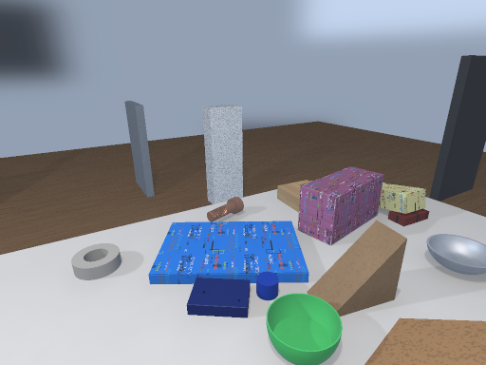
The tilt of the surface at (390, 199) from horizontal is 90 degrees.
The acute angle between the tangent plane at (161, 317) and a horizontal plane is 0 degrees.
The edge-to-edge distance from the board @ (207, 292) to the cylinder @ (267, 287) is 0.008 meters.
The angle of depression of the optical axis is 20 degrees.
